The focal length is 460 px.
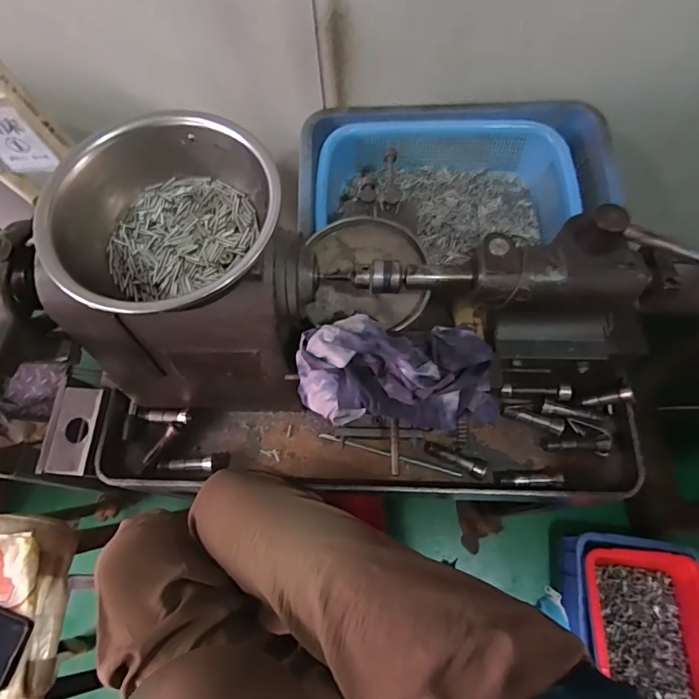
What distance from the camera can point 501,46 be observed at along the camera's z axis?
713 millimetres

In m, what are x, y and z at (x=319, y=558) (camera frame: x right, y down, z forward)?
(-0.028, 0.195, 0.430)

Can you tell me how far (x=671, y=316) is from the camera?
3.611 ft

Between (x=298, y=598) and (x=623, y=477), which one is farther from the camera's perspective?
(x=623, y=477)

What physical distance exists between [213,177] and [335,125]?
30.4 cm

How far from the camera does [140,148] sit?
1.272 ft

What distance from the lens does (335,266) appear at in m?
0.53

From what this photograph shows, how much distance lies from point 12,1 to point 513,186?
2.509 feet

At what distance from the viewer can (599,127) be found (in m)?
0.62

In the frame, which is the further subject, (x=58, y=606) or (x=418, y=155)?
(x=418, y=155)

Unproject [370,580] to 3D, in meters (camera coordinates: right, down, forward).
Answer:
(0.019, 0.211, 0.422)

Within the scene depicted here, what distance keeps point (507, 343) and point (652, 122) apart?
0.55 meters

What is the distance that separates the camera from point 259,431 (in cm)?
63.4

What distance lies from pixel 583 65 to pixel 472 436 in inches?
23.43

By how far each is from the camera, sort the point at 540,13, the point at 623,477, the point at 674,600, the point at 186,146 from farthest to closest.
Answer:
1. the point at 674,600
2. the point at 540,13
3. the point at 623,477
4. the point at 186,146

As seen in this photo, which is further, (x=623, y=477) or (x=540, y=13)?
(x=540, y=13)

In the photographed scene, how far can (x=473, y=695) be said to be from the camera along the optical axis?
37.1 cm

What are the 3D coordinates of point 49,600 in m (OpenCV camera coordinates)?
(-0.371, 0.309, 0.571)

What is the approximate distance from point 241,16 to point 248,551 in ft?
2.34

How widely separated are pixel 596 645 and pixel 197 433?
3.015 ft

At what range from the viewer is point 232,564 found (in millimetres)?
451

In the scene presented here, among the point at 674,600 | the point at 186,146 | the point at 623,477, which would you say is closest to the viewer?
the point at 186,146

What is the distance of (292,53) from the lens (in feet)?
2.34
